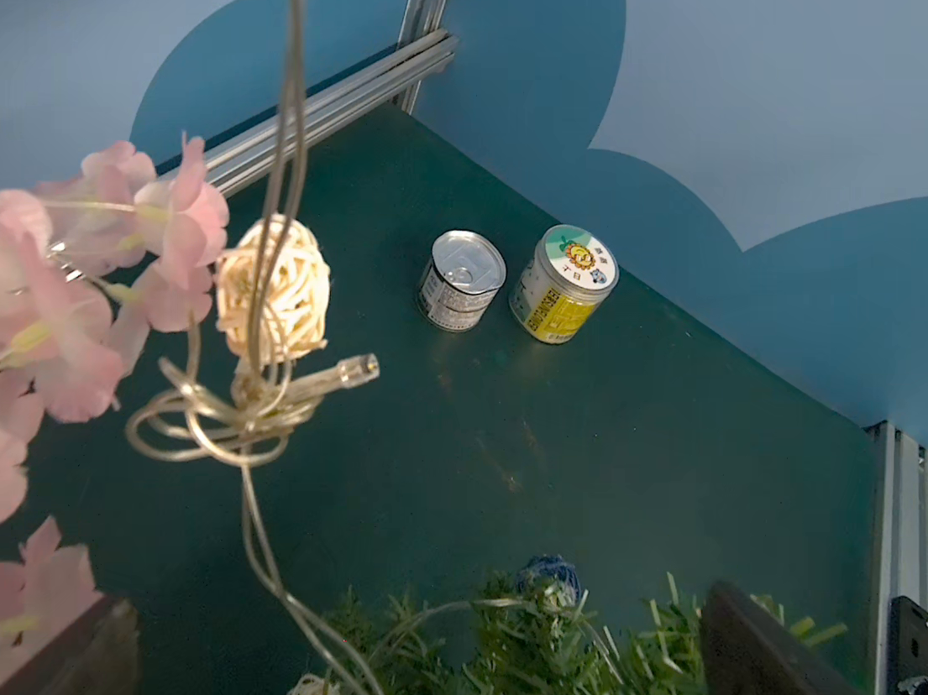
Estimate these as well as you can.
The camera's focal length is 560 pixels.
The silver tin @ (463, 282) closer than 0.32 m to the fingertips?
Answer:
no
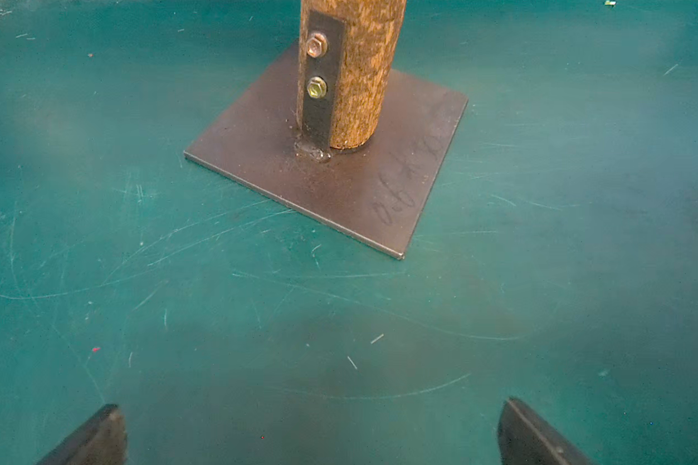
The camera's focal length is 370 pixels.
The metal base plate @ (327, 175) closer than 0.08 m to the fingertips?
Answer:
no
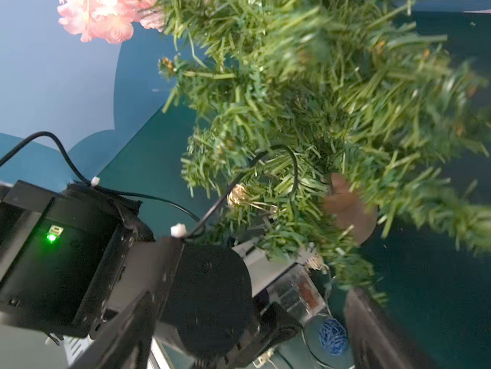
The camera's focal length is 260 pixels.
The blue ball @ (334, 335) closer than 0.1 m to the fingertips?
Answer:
no
